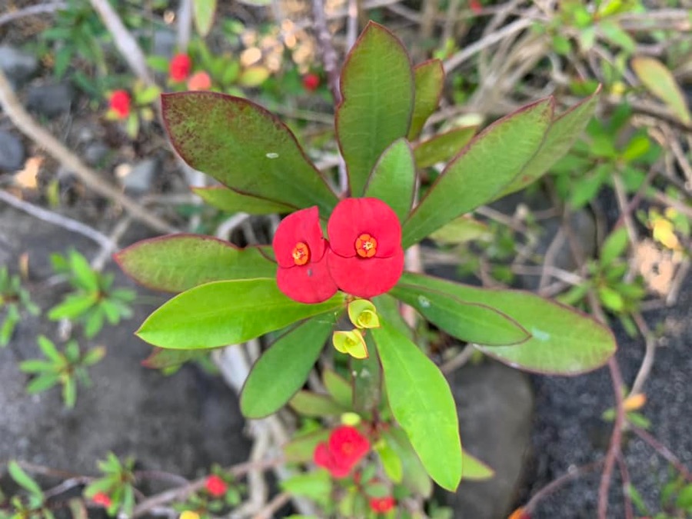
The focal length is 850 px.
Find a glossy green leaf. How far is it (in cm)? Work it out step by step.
Location: (545, 327)
Edge pixels: (404, 274), (607, 360)
Apparent size = √((607 - 404)² + (360 - 274)²) = 220 px
Physical size ≈ 4.4 cm
Distance from the camera = focal length · physical size / apparent size = 850 · 4.4 / 220 = 17.0 cm
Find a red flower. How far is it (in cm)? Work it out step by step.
Location: (364, 247)
Edge pixels: (360, 198), (369, 297)
Apparent size = √((369 - 360)² + (297 - 198)²) = 99 px
Physical size ≈ 1.6 cm
Distance from the camera = focal length · physical size / apparent size = 850 · 1.6 / 99 = 13.7 cm
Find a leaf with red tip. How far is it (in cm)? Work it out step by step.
Location: (244, 148)
Edge pixels: (161, 99), (335, 204)
Apparent size = √((335 - 161)² + (204 - 99)²) = 203 px
Physical size ≈ 3.7 cm
Distance from the camera = focal length · physical size / apparent size = 850 · 3.7 / 203 = 15.5 cm
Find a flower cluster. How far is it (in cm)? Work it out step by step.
Location: (342, 254)
Edge pixels: (279, 264), (400, 239)
Apparent size = √((400 - 279)² + (264 - 239)²) = 124 px
Physical size ≈ 2.0 cm
Distance from the camera = focal length · physical size / apparent size = 850 · 2.0 / 124 = 13.7 cm
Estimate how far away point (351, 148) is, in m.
0.166
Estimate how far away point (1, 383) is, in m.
0.320
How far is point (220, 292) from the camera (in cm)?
15.0
